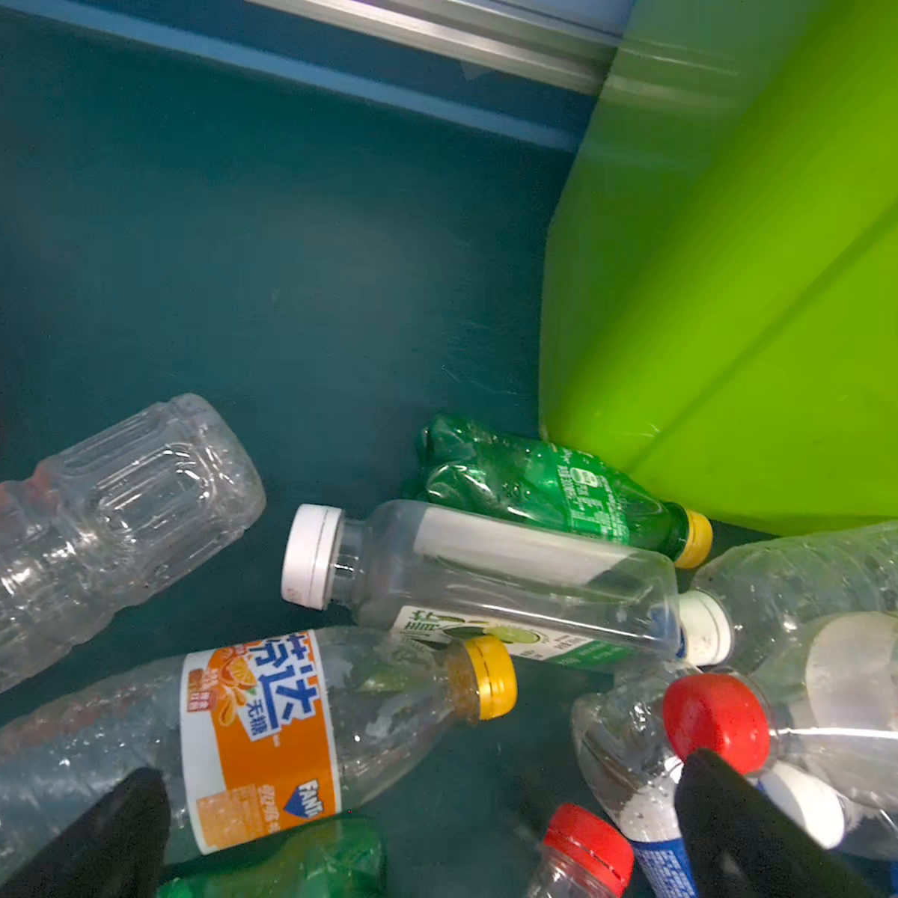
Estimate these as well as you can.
> Along the gripper's pointing direction, would the green bottle located at [515, 478] lie beyond a 6 centimetres advance?
yep
> Can you tell me the distance from the gripper's fingers to the yellow cap located at [491, 659]?
10.8 centimetres
> Say whether the arm needs to shift left or right to align with the green bottle located at [515, 478].
right
